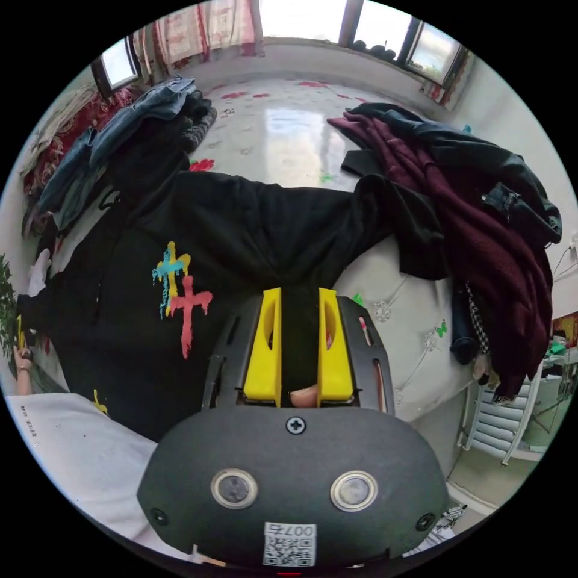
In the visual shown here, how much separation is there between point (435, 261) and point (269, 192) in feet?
1.106

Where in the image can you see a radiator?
(499,415)

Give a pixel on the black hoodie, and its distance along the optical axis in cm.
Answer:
(253,241), 25.4 cm

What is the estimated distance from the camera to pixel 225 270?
255mm

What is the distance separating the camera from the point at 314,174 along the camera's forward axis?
0.326 m

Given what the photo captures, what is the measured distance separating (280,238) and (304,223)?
49mm

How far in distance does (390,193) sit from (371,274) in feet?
0.500

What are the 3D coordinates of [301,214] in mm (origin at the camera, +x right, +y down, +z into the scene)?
(24, -136, 267)

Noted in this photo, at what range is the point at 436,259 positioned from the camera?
246mm

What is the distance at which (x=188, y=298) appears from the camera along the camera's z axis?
247 mm

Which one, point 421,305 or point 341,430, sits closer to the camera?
point 341,430

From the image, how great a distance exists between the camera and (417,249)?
25.3 cm

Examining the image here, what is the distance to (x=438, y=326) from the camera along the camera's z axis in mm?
256

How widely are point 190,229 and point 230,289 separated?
14.2cm

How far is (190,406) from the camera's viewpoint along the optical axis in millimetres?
209

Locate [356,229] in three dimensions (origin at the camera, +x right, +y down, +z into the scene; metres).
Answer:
(0.110, -0.103, 0.246)

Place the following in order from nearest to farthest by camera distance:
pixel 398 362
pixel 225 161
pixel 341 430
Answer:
pixel 341 430, pixel 398 362, pixel 225 161

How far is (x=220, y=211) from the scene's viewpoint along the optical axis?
25.8 centimetres

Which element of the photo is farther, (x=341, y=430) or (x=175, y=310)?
(x=175, y=310)
